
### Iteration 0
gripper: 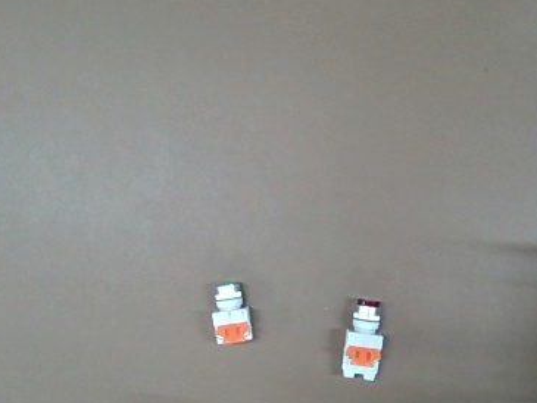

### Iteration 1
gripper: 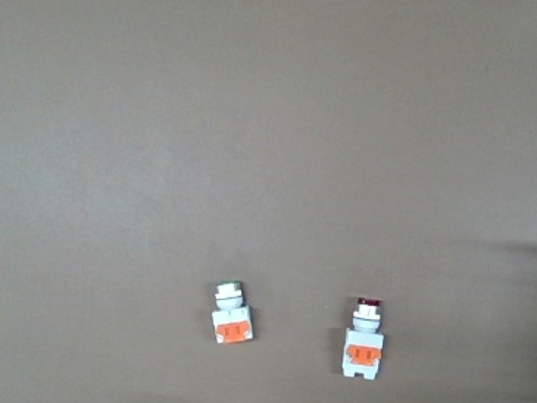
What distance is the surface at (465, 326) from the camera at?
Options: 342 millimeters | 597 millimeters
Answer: 597 millimeters
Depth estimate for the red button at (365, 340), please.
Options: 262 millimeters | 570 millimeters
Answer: 570 millimeters
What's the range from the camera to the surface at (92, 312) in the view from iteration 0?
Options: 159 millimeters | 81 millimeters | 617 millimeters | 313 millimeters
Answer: 617 millimeters
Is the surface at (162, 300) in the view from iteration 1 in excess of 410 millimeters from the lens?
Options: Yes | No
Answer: Yes
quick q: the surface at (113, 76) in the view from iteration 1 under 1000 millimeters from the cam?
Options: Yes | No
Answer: Yes
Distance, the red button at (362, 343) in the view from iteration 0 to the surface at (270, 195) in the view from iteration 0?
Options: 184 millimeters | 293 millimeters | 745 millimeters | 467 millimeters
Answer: 184 millimeters
